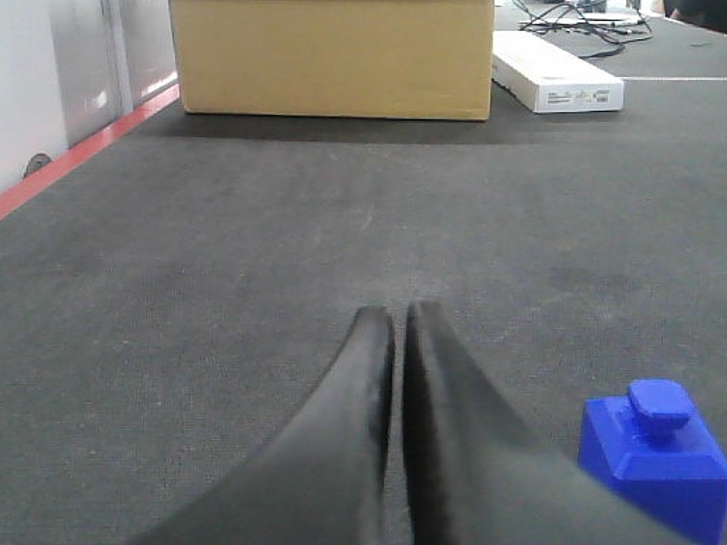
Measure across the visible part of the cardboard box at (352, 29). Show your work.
True size ≈ 43.7 cm
Opposite edges: (173, 27), (492, 31)
Apparent size = sqrt((492 - 173)^2 + (31 - 27)^2) = 319 px
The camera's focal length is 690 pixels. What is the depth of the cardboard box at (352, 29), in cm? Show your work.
Distance = focal length * true size / apparent size = 690 * 43.7 / 319 = 94.5 cm
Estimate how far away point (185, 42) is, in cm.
96.2
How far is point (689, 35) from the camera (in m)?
1.811
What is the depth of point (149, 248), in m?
0.580
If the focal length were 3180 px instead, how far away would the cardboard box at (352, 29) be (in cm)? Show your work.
Distance = focal length * true size / apparent size = 3180 * 43.7 / 319 = 435.6 cm
